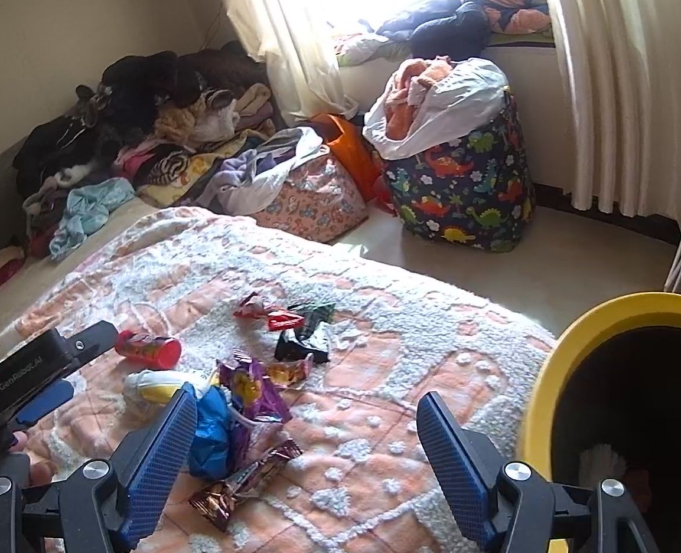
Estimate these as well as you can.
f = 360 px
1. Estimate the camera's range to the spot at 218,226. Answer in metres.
About 0.587 metres.
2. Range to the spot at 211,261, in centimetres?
The depth is 46.7 centimetres.
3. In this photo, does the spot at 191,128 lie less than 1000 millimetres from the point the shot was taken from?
no
